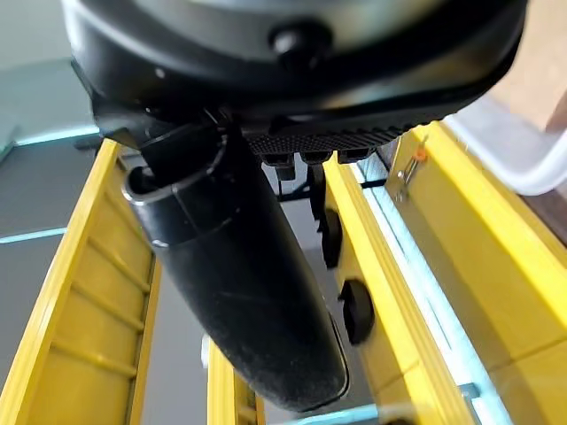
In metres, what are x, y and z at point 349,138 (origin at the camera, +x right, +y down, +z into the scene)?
(0.020, -0.024, 0.080)

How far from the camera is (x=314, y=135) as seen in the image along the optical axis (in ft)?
0.246

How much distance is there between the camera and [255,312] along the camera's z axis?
7.0 centimetres

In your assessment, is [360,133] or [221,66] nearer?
[221,66]

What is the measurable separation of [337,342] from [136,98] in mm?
100

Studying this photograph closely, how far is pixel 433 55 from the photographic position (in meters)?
0.049

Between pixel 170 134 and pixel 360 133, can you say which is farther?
pixel 360 133

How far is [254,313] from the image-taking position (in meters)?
0.070

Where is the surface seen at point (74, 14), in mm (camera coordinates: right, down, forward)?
(-34, -34, 43)

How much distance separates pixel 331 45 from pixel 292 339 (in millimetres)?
73

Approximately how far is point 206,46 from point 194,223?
3.3 centimetres

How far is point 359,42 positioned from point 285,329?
0.070 m

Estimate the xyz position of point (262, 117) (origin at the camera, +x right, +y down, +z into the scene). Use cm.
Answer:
(-0.4, -2.3, 6.0)

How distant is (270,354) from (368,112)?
0.226 feet

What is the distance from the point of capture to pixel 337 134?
0.244 feet

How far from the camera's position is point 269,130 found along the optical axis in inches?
2.71

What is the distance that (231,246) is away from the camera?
0.061 meters

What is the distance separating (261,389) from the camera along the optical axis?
0.086m

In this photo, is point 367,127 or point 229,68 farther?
point 367,127

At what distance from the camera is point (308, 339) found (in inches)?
3.17

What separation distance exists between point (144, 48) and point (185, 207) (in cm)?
2.8
